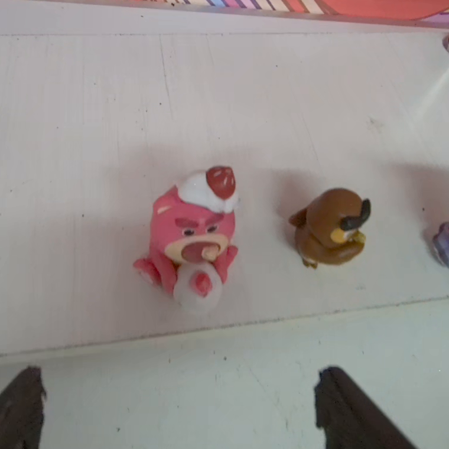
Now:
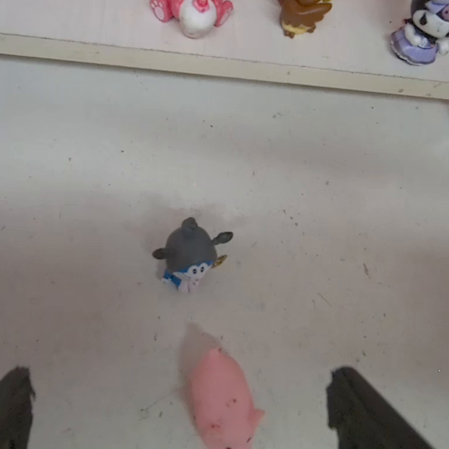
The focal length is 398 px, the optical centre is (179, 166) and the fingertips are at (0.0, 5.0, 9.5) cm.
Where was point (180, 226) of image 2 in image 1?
out of view
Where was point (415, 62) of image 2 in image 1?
out of view
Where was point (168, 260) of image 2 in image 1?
out of view
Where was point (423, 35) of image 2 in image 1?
out of view
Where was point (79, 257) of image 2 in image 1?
out of view
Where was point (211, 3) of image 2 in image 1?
[214, 277]
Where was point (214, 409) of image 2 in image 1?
out of view
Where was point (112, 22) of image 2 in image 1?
[88, 297]
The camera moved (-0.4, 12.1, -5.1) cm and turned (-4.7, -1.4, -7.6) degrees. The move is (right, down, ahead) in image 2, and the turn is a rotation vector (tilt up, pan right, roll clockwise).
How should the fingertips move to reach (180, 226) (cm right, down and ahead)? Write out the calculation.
Same point in image 1: out of view, so can't triangulate
Depth ≈ 22.2 cm
Right of the camera ≈ 0.1 cm
Down from the camera ≈ 3.1 cm
Offset = (right, down, depth) − fingertips = (0.1, 3.1, 22.2) − (0.0, 5.0, 9.5) = (0.1, -1.9, 12.7) cm
Between the fingers? no
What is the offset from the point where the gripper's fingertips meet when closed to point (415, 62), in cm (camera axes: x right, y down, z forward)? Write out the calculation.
Same point in image 1: out of view, so can't triangulate
Depth ≈ 26.3 cm
Right of the camera ≈ 15.6 cm
Down from the camera ≈ -6.4 cm
Offset = (right, down, depth) − fingertips = (15.6, -6.4, 26.3) − (0.0, 5.0, 9.5) = (15.6, -11.4, 16.8) cm
Between the fingers? no
